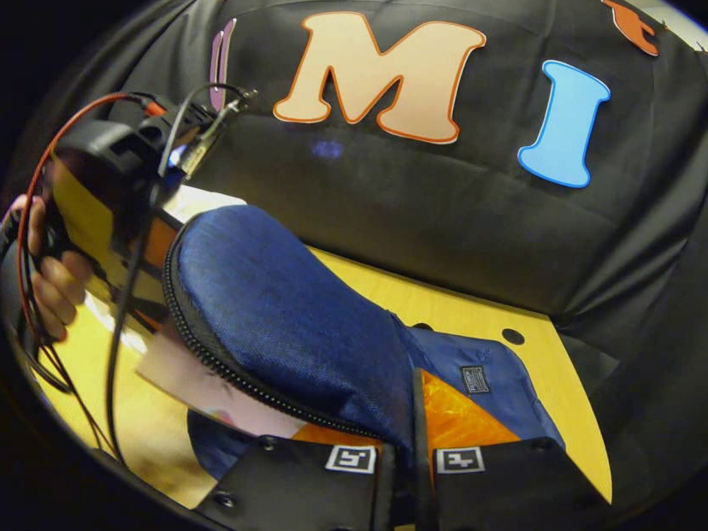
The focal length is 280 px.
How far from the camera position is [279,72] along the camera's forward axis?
42.0 centimetres

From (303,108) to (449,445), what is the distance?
58.9 centimetres

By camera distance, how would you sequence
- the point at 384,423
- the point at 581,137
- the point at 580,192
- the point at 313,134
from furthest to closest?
the point at 313,134
the point at 580,192
the point at 581,137
the point at 384,423

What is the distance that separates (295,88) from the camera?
435 millimetres

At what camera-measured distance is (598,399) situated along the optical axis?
494mm

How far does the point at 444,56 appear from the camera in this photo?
1.048 feet

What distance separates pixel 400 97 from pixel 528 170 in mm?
275

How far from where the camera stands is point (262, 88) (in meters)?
0.45

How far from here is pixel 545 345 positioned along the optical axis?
17.60 inches

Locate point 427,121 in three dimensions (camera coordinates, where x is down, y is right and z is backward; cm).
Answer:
(-28.5, 11.7, -40.5)

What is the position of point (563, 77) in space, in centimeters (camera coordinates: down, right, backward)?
(-39.4, 35.1, -27.0)

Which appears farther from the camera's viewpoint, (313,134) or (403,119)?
(313,134)

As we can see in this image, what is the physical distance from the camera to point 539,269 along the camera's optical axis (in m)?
0.48

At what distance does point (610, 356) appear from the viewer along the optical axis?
19.30 inches

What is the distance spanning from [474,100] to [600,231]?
391 mm

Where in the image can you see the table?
[458,316]

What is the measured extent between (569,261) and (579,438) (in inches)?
16.01
